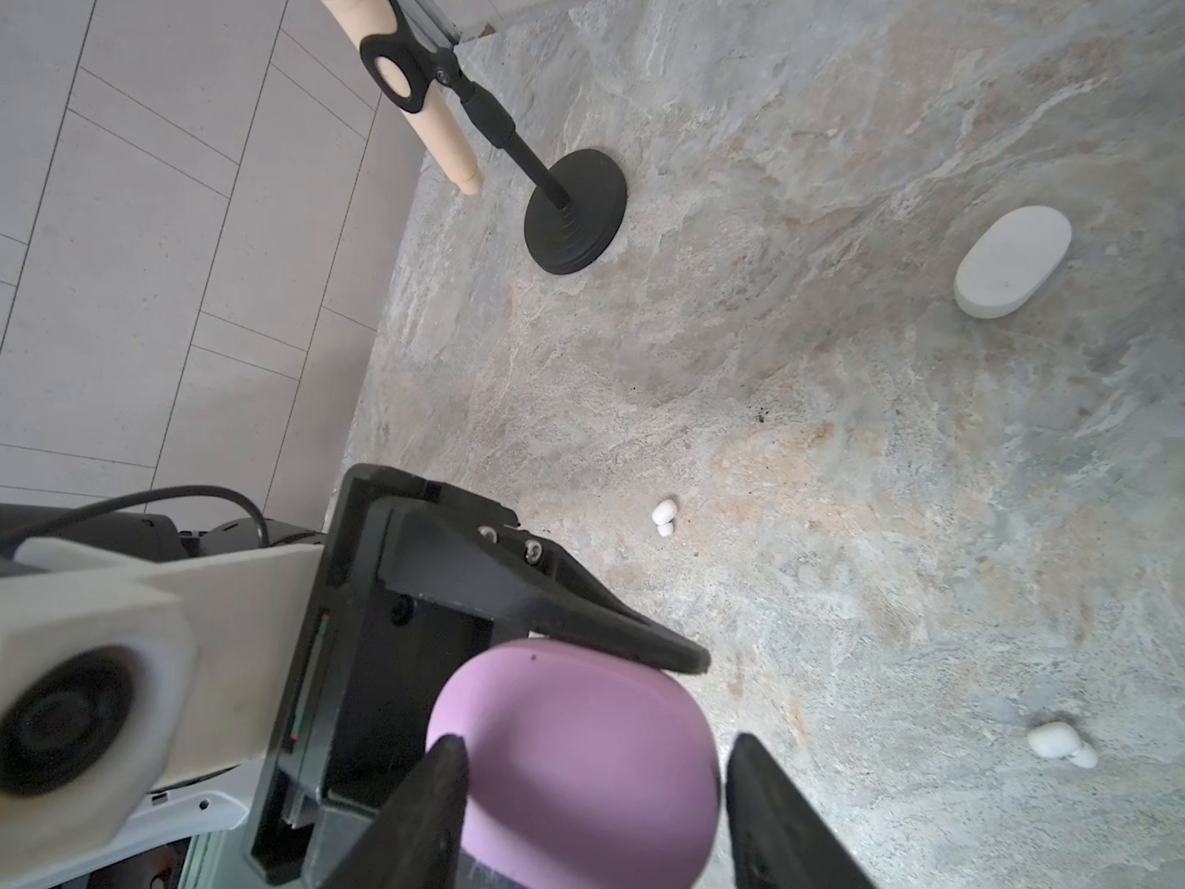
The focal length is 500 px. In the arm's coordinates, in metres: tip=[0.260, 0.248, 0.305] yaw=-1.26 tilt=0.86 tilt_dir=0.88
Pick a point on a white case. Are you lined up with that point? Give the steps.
White case: at (1013, 261)
Where the gripper would land, going straight down: (593, 756)
Offset right in the image ≈ 0.127 m
Offset up in the image ≈ 0.210 m
Image right, in the arm's axes = (cos(yaw), sin(yaw)) = (cos(-1.26), sin(-1.26)) = (0.306, -0.952)
Image up, in the arm's axes = (-sin(yaw), cos(yaw)) = (0.952, 0.306)
Move = offset right × image right + offset up × image up = 0.127 × (0.306, -0.952) + 0.210 × (0.952, 0.306) = (0.239, -0.057) m
Goal = tip + move = (0.260, 0.248) + (0.239, -0.057) = (0.499, 0.191) m
Distance to move = √(0.239² + (-0.057)²) = 0.246 m
Lined up (within 0.02 m)? 0.246 ≥ 0.02, so no
